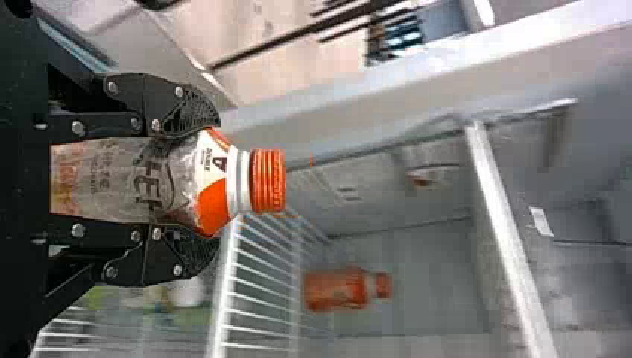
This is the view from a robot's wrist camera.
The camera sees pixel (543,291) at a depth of 51.7 cm.
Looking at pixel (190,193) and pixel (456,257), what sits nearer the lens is pixel (190,193).
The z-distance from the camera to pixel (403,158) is 42.0 cm.
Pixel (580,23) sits 27.2 cm from the camera.
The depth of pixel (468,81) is 30.9 cm.
